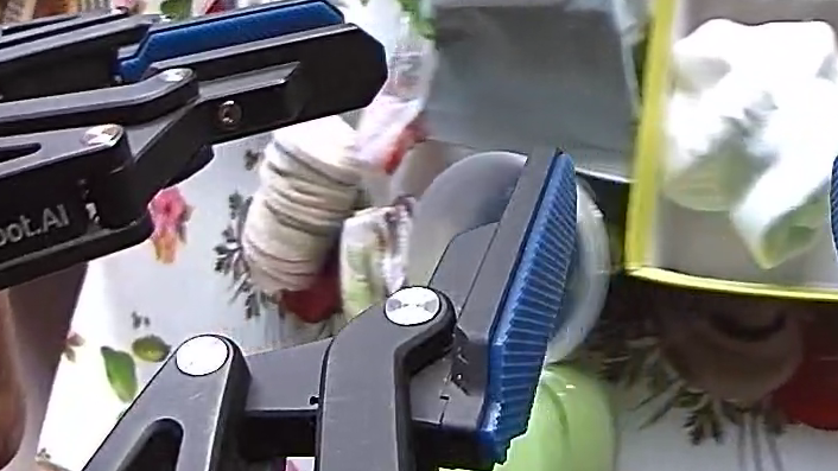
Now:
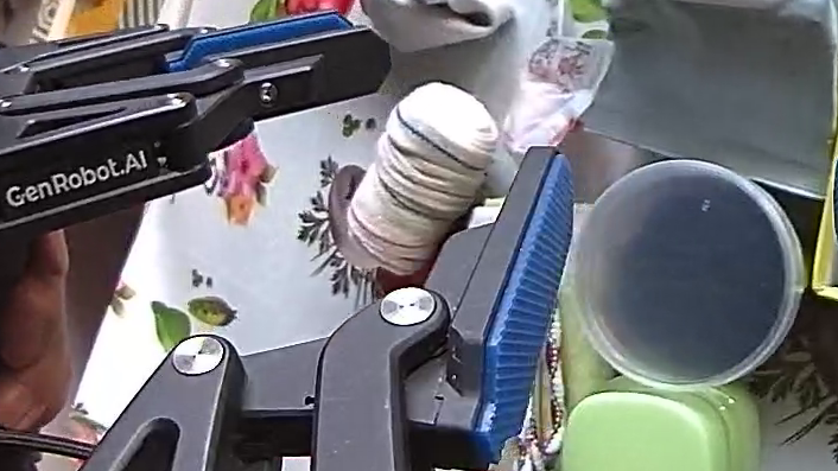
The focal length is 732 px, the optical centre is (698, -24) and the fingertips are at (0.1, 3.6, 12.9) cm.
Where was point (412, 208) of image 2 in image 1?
[294, 225]
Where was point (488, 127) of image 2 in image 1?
[354, 144]
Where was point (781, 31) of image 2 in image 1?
[573, 25]
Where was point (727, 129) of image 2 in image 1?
[543, 124]
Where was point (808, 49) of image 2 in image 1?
[600, 39]
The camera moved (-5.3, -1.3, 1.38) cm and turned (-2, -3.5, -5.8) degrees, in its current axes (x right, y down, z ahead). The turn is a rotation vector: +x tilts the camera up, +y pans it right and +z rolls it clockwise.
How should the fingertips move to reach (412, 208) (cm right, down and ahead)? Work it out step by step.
Match in image 1: (294, 225)
Lens distortion: too large to triangulate
Depth ≈ 26.9 cm
Right of the camera ≈ -11.5 cm
Down from the camera ≈ 9.4 cm
From the fingertips = (right, down, depth) - fingertips = (-11.5, 9.4, 26.9) - (0.1, 3.6, 12.9) = (-11.6, 5.8, 14.0) cm
If I closed now, would that point be between the fingertips? no
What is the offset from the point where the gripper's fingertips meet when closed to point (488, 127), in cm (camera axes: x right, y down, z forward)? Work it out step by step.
Match in image 1: (354, 144)
Lens distortion: too large to triangulate
Depth ≈ 27.9 cm
Right of the camera ≈ -8.4 cm
Down from the camera ≈ 6.0 cm
From the fingertips = (right, down, depth) - fingertips = (-8.4, 6.0, 27.9) - (0.1, 3.6, 12.9) = (-8.5, 2.4, 15.0) cm
If I closed now, would that point be between the fingertips? no
